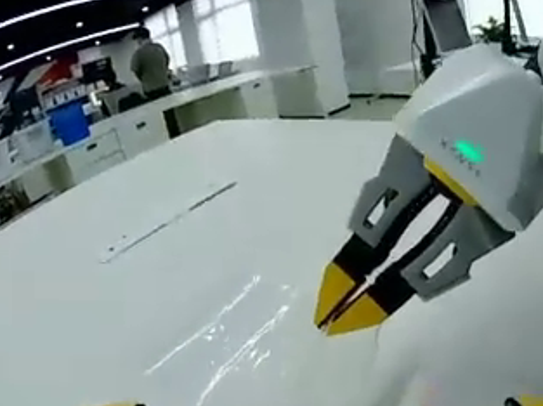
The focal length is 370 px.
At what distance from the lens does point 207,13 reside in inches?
230.71

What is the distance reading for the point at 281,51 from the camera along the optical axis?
441.8 cm

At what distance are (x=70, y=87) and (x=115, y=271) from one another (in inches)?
254.53

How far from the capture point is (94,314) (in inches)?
15.87

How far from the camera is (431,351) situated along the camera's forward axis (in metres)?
0.257

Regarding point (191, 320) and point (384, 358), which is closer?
point (384, 358)

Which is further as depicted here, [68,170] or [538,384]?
[68,170]

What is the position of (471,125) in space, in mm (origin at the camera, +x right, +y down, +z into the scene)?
(68, -28, 113)

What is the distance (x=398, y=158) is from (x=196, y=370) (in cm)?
24.3

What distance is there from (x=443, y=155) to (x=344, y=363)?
212 millimetres

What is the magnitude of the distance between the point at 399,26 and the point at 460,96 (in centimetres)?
507.9

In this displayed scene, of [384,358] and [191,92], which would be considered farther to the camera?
[191,92]

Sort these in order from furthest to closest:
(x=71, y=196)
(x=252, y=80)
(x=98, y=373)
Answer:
(x=252, y=80) > (x=71, y=196) > (x=98, y=373)

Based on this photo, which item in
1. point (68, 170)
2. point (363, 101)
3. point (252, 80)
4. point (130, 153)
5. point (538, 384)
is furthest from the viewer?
point (363, 101)

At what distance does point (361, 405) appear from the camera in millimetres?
230

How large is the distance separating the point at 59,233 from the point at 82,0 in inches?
223.18

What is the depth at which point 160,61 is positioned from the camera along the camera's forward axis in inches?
151.50

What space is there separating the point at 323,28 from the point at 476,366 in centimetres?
460.0

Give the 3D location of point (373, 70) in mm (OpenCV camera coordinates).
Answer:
(1395, -1910, 4847)

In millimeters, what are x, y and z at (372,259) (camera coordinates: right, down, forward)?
(58, 33, 207)

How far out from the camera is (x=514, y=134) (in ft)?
0.348

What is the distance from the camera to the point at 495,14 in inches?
136.73

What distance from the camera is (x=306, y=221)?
50.6 cm
